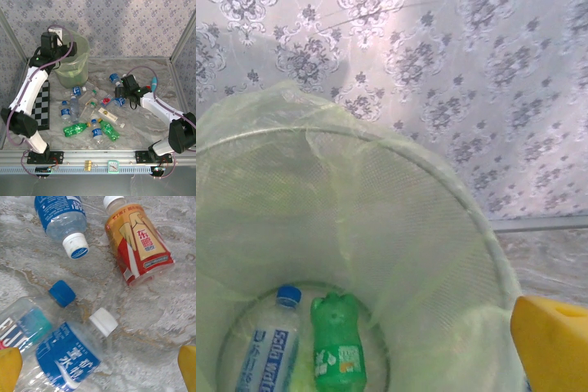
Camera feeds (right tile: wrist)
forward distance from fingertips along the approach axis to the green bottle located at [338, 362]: 6.8 in
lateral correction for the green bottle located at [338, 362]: left
